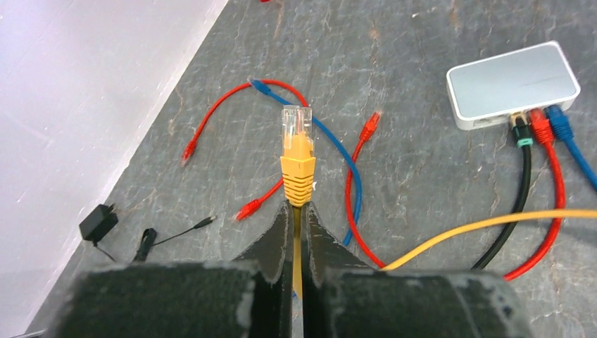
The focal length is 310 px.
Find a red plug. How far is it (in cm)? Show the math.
Location: (251, 207)
Endpoints: (236, 218), (260, 200)
Size in pixels = √((260 - 236)² + (218 - 200)²) = 30 px
Real size ≈ 3.9 cm
Depth = focal length × real size / size in pixels = 310 × 3.9 / 30 = 40.3 cm
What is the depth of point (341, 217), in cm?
34.4
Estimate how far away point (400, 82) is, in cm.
37.9
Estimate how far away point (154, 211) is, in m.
0.463
